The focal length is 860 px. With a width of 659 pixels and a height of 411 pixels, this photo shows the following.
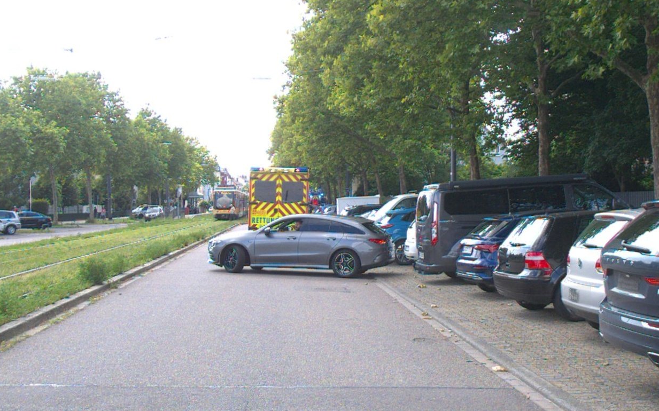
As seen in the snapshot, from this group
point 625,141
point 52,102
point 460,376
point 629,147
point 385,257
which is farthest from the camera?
point 52,102

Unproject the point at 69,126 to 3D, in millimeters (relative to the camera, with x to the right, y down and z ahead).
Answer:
(-21553, -6279, 72060)

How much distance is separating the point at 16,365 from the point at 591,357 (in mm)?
5819

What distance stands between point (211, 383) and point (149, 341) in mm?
2511

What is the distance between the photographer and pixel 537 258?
11.7 meters

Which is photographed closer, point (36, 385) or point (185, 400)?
point (185, 400)

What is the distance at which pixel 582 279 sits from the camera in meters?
9.89

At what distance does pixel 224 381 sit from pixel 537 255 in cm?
554

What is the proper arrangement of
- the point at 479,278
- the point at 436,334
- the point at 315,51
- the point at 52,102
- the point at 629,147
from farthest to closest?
the point at 52,102
the point at 629,147
the point at 315,51
the point at 479,278
the point at 436,334

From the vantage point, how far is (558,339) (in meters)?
10.1

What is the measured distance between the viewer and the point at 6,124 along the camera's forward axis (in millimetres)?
56877

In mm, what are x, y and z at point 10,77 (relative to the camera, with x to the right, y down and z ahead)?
(-27032, -10374, 73909)

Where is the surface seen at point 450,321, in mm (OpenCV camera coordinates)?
(1700, 1550, 12082)

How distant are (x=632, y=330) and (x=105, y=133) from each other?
248 ft

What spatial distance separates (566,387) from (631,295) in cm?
107

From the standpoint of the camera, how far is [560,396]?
7.16m

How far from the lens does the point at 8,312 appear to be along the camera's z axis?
1113 cm

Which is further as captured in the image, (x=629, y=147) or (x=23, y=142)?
(x=23, y=142)

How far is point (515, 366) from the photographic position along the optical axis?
28.3 ft

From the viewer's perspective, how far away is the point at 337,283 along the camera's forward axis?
1867 cm

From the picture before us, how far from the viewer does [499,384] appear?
25.7 ft

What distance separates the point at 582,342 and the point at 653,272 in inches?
129

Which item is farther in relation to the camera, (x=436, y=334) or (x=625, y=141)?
(x=625, y=141)
